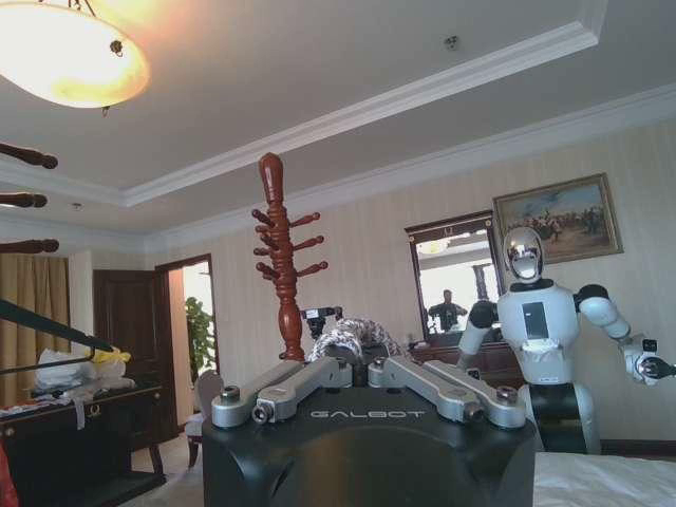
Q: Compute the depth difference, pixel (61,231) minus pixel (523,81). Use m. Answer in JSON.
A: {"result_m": 1.79}
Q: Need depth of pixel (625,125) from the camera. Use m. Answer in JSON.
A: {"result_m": 3.02}
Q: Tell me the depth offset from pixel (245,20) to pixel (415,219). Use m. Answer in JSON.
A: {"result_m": 1.72}
